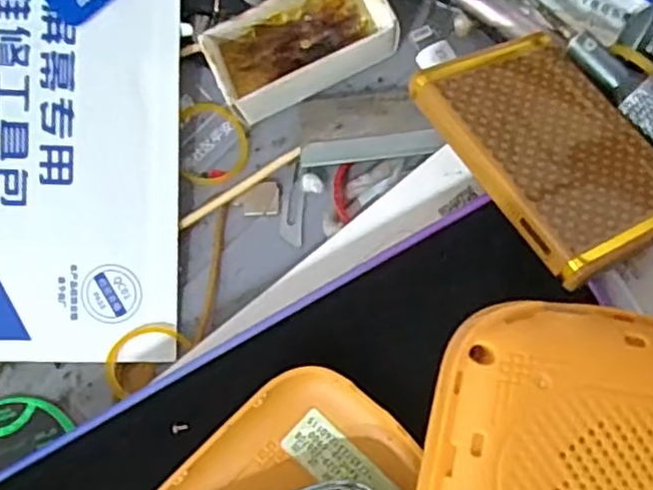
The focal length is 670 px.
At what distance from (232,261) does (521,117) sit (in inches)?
3.26

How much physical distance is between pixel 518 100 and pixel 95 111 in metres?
0.110

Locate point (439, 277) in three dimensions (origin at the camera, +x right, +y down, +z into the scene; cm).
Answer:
(2.7, 0.8, 15.7)

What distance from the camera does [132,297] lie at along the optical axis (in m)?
0.181

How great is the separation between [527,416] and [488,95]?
0.280 ft

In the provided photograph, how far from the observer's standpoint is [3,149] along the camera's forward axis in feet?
0.599

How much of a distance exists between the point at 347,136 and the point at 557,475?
0.368 ft

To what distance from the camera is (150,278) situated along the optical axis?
181 millimetres

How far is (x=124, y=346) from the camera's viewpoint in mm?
179

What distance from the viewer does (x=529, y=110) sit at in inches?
6.14

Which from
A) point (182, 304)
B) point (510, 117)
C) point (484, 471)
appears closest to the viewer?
point (484, 471)

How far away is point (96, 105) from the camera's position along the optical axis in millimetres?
185

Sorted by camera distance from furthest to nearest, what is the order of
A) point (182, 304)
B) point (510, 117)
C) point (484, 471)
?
point (182, 304), point (510, 117), point (484, 471)

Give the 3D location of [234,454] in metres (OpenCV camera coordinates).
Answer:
(-0.021, 0.050, 0.154)

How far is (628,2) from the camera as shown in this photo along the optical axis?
17.7cm

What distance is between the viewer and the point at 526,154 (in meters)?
0.147

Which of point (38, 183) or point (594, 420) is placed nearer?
point (594, 420)

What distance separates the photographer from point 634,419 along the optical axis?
0.096 metres

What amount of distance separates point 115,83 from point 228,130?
31 mm

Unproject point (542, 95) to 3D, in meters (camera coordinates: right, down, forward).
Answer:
(0.051, -0.035, 0.160)

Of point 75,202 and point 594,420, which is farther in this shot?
point 75,202
